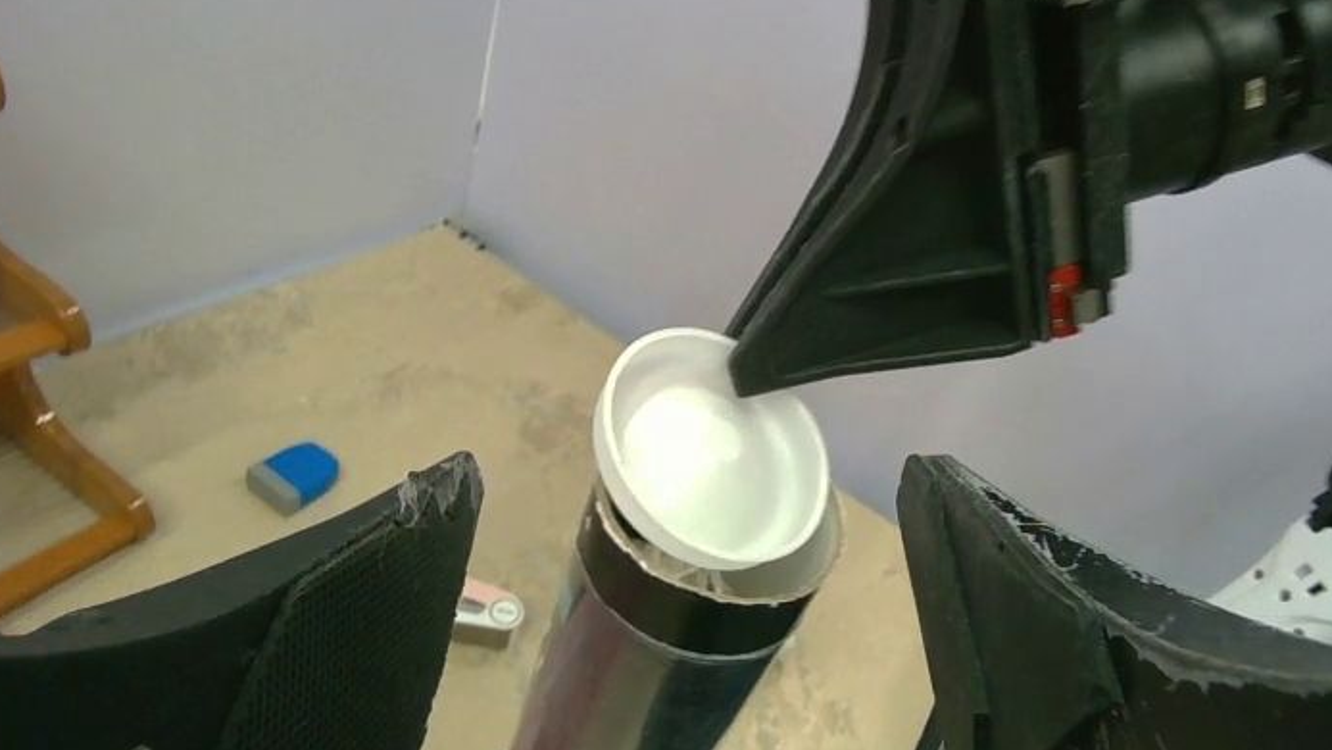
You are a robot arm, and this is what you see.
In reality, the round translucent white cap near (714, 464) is 0.065 meters wide.
